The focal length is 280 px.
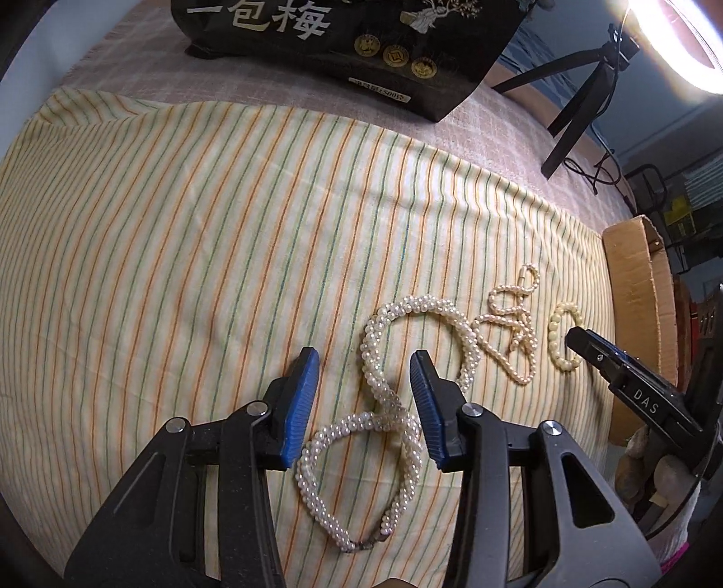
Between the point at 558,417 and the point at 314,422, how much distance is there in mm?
185

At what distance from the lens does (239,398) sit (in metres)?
0.106

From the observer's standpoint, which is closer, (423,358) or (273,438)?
(273,438)

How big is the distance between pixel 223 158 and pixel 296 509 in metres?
0.183

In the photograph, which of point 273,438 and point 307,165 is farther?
point 307,165

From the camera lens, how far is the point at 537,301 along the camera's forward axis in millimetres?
173

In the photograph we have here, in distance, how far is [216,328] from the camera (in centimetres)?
11.0

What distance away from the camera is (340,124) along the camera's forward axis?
0.500 feet

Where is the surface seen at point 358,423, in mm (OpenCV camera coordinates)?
(-2, 64, 118)

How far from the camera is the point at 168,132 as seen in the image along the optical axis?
115 mm

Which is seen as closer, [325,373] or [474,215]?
[325,373]

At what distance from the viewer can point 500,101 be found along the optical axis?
0.783ft

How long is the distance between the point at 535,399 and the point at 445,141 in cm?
19.8

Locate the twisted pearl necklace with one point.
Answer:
[388, 397]

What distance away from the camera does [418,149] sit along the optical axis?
0.166m

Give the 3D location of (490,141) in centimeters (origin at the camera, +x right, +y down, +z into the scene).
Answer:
(11.3, -12.7, 20.4)

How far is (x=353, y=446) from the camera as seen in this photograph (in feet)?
0.383

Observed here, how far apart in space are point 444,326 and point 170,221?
15.2cm
